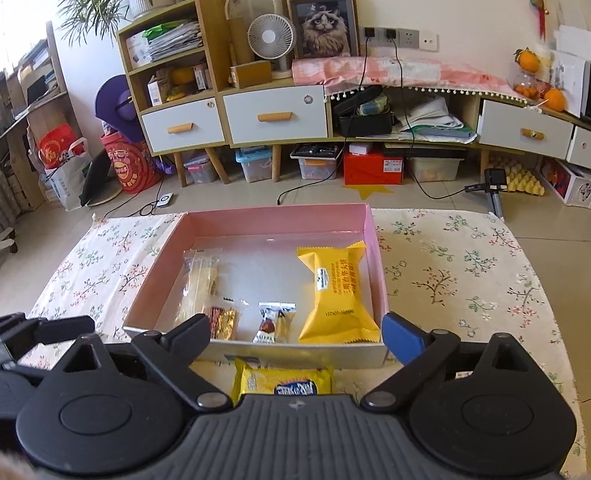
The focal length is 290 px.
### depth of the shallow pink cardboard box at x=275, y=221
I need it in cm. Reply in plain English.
Looking through the camera, the shallow pink cardboard box at x=275, y=221 is about 37.9 cm away.

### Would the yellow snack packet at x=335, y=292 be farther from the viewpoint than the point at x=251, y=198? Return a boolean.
false

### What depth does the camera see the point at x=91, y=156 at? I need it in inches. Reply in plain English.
The camera is separated from the point at x=91, y=156 by 54.3 in.

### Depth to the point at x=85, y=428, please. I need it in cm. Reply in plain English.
The point at x=85, y=428 lies at roughly 3.5 cm from the camera.

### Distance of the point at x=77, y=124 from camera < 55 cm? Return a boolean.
false

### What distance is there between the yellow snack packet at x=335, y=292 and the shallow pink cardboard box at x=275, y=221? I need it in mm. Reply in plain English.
The straight-line distance between the yellow snack packet at x=335, y=292 and the shallow pink cardboard box at x=275, y=221 is 161 mm.

